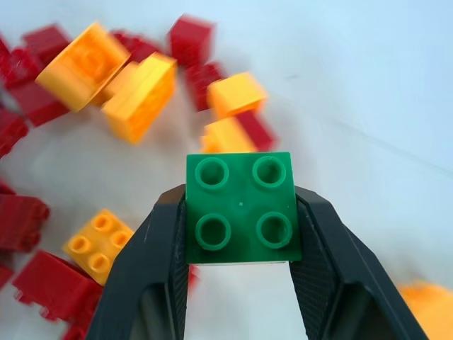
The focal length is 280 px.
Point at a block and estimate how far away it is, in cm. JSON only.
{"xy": [243, 208], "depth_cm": 8.3}
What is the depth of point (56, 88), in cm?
17.8
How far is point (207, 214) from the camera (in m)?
0.080
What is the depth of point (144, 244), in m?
0.064
